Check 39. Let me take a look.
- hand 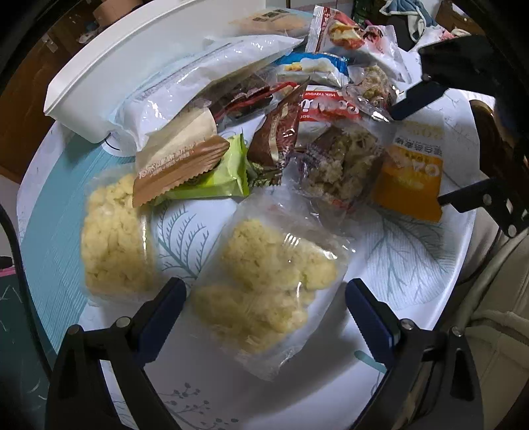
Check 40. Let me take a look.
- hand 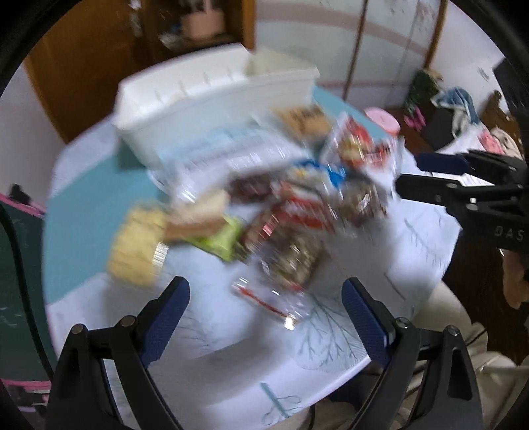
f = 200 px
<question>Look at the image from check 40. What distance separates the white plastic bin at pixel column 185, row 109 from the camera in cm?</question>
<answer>Close to 21.2 cm.</answer>
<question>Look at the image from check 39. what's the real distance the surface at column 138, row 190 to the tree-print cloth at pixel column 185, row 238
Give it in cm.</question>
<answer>Around 4.3 cm.</answer>
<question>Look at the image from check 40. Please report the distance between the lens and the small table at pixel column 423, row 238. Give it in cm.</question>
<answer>Roughly 21.1 cm from the viewpoint.</answer>
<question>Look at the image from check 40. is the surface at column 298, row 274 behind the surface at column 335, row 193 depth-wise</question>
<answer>No.</answer>
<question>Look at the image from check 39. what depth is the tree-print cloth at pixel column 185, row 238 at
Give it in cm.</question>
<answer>11.2 cm from the camera.</answer>
